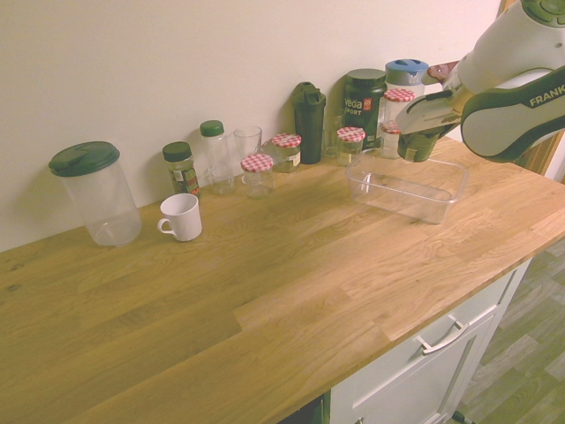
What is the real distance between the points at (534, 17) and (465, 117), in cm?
13.5
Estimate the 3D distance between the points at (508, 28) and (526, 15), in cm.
2.4
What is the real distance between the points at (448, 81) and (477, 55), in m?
0.07
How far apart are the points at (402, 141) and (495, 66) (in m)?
0.26
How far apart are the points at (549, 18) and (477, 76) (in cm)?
10.8
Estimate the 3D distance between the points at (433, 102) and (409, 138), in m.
0.12
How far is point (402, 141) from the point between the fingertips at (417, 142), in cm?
4.7
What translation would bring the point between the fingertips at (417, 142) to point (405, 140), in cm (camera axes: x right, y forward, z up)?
-4.1, -4.3, -0.3
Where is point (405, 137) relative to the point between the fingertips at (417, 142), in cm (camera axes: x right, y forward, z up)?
-4.2, -4.7, 0.2
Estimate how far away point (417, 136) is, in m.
0.69
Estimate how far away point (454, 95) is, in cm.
56.5
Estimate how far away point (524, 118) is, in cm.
40.4
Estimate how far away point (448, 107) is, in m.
0.59
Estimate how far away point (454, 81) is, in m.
0.56
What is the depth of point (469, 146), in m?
0.48
